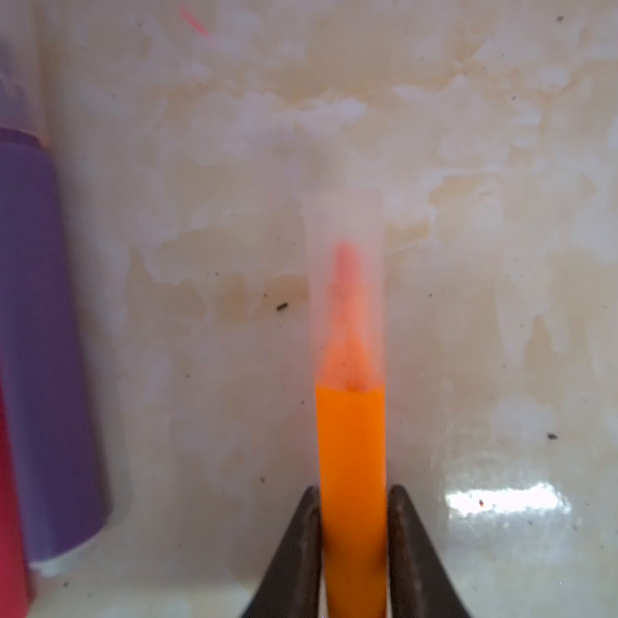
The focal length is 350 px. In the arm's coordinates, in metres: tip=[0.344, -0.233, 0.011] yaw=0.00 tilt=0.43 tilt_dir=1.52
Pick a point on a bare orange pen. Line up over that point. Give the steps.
Bare orange pen: pixel (347, 473)
Going straight down, the gripper lands at: (350, 508)
Gap right in the image ~ -0.001 m
Gap up in the image ~ 0.019 m
Image right, in the arm's axes = (cos(yaw), sin(yaw)) = (cos(0.00), sin(0.00)) = (1.000, 0.000)
Image up, in the arm's axes = (-sin(yaw), cos(yaw)) = (0.000, 1.000)
Move = gap right * image right + gap up * image up = -0.001 * (1.000, 0.000) + 0.019 * (0.000, 1.000) = (-0.001, 0.019) m
New position = tip + move = (0.344, -0.233) + (-0.001, 0.019) = (0.343, -0.214) m
Length of the move = sqrt((-0.001)**2 + 0.019**2) = 0.019 m
Lined up already (within 0.02 m)? 0.019 < 0.02, so yes
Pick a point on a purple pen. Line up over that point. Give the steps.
Purple pen: pixel (14, 178)
Going straight down, the gripper lands at: (350, 508)
Gap right in the image ~ -0.079 m
Gap up in the image ~ 0.080 m
Image right, in the arm's axes = (cos(yaw), sin(yaw)) = (cos(0.00), sin(0.00)) = (1.000, 0.000)
Image up, in the arm's axes = (-sin(yaw), cos(yaw)) = (0.000, 1.000)
Move = gap right * image right + gap up * image up = -0.079 * (1.000, 0.000) + 0.080 * (0.000, 1.000) = (-0.079, 0.080) m
New position = tip + move = (0.344, -0.233) + (-0.079, 0.080) = (0.265, -0.153) m
Length of the move = sqrt((-0.079)**2 + 0.080**2) = 0.112 m
Lined up already (within 0.02 m)? 0.112 >= 0.02, so no
